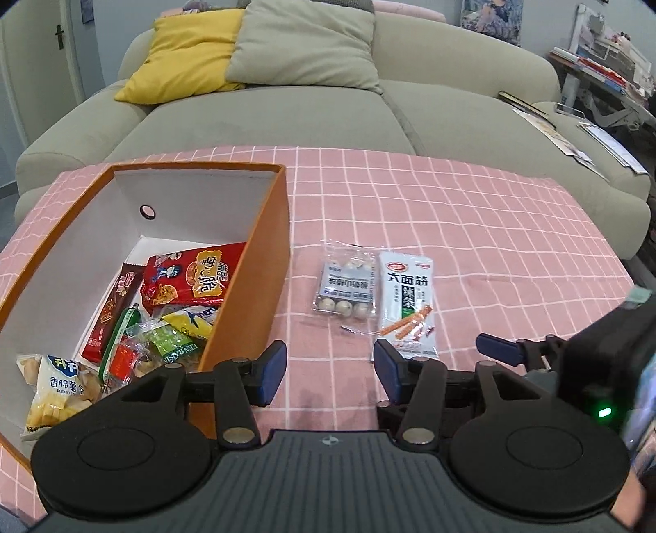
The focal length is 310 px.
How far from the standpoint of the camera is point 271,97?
0.674 meters

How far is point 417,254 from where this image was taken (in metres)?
0.355

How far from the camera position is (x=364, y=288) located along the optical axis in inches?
11.94

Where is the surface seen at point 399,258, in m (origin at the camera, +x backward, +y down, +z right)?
(-0.343, -0.019, 0.080)

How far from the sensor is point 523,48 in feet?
3.023

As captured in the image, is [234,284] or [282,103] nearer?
[234,284]

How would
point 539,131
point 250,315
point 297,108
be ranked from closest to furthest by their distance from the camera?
1. point 250,315
2. point 297,108
3. point 539,131

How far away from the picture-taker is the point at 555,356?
6.67 inches

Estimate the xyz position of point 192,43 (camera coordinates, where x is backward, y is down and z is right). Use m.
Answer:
(-0.688, -0.729, -0.432)

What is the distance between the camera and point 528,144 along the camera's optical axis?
636 mm

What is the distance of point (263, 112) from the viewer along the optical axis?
610 mm

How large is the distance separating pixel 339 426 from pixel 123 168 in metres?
0.340

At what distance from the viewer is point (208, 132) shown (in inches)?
22.01

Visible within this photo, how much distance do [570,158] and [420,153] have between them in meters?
0.527

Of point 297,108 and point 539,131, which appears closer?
point 297,108

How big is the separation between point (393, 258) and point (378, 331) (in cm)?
9.7

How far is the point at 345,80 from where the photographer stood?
29.20 inches

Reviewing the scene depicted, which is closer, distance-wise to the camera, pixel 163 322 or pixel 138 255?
pixel 163 322

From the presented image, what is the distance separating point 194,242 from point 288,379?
20.5cm

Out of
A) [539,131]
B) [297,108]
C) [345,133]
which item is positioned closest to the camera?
[345,133]

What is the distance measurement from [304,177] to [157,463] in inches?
17.39

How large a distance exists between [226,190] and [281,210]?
6.5 cm

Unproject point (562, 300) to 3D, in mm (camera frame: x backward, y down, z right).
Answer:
(-317, 34, 309)
